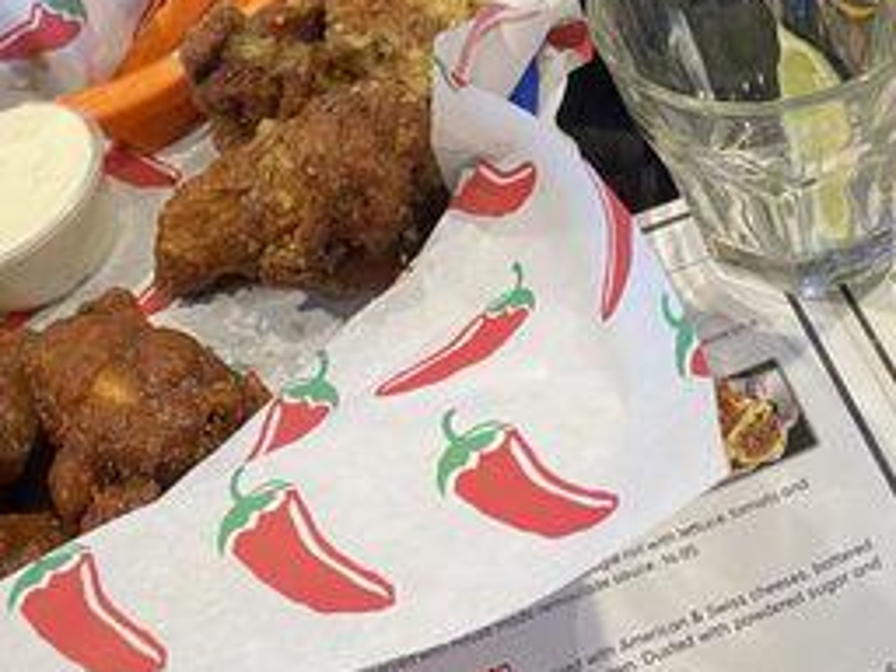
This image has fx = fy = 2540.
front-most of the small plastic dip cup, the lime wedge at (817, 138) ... The lime wedge.
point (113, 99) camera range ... 66.0 cm.
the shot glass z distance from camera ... 59.2 cm.
